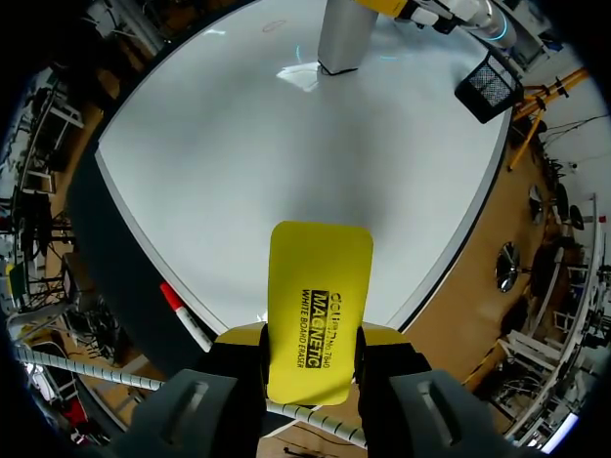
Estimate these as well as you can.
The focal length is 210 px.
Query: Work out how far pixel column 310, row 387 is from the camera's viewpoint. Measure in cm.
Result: roughly 10.3 centimetres
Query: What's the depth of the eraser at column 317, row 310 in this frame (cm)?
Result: roughly 10.3 centimetres
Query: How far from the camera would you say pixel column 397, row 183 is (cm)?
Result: roughly 20.6 centimetres
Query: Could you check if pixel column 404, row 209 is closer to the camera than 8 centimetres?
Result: no
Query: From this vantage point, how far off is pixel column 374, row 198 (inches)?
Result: roughly 8.1 inches
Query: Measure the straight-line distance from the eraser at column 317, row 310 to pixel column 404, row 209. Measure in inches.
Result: roughly 6.2 inches
